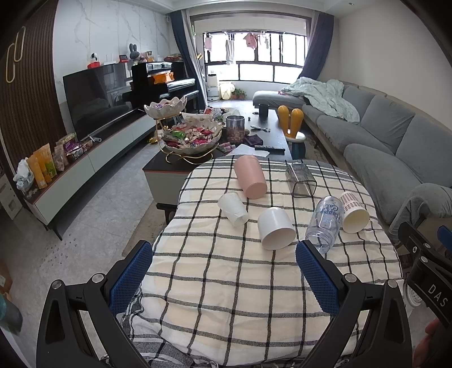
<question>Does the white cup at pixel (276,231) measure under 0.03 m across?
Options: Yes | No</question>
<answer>No</answer>
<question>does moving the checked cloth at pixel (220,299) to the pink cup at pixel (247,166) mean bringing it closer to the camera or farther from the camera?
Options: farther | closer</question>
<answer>farther</answer>
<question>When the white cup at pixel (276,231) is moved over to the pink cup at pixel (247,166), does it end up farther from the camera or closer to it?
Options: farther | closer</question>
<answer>farther</answer>
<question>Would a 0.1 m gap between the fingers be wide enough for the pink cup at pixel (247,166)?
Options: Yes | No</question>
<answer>Yes</answer>
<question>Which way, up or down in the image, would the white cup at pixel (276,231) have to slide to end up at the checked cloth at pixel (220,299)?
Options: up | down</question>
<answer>down</answer>
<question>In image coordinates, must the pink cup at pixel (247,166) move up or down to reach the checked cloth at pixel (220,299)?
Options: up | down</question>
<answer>down</answer>
